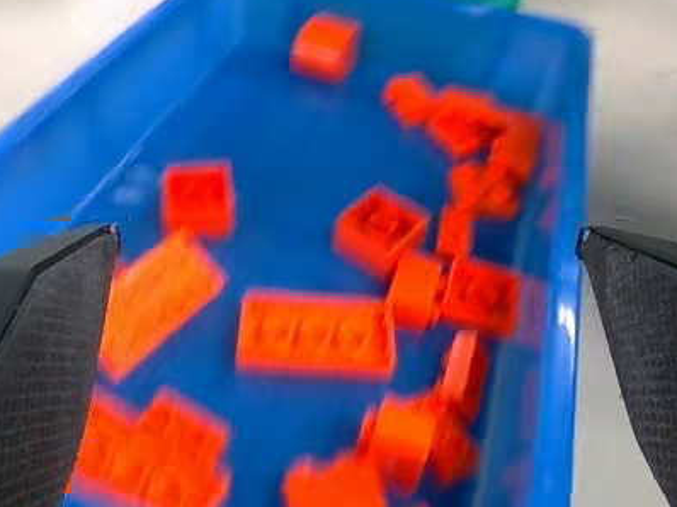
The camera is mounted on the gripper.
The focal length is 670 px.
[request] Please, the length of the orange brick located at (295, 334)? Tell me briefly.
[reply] around 0.06 m
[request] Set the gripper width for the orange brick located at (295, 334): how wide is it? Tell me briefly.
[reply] Just about 0.03 m.
